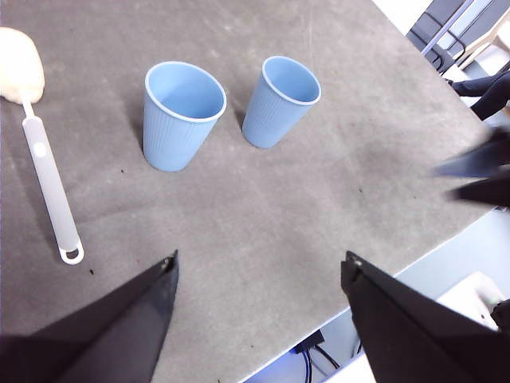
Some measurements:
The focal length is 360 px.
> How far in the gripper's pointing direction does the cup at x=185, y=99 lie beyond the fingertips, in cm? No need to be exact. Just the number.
32
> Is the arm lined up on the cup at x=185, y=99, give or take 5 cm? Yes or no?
No.
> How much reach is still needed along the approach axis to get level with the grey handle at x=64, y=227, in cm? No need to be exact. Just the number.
19
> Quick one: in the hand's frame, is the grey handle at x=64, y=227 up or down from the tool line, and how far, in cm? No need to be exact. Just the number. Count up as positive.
-8
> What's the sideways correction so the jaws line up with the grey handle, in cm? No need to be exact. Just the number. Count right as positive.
-18
